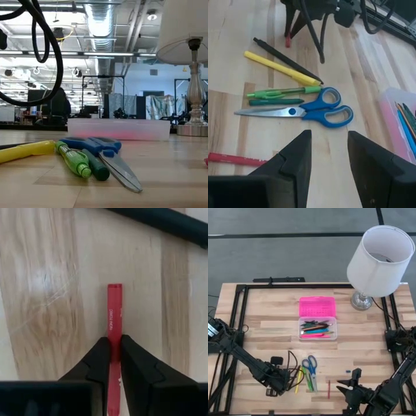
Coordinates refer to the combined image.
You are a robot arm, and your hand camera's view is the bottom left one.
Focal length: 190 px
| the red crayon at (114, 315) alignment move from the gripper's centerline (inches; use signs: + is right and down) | +0, -1 |
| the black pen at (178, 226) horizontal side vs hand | right |
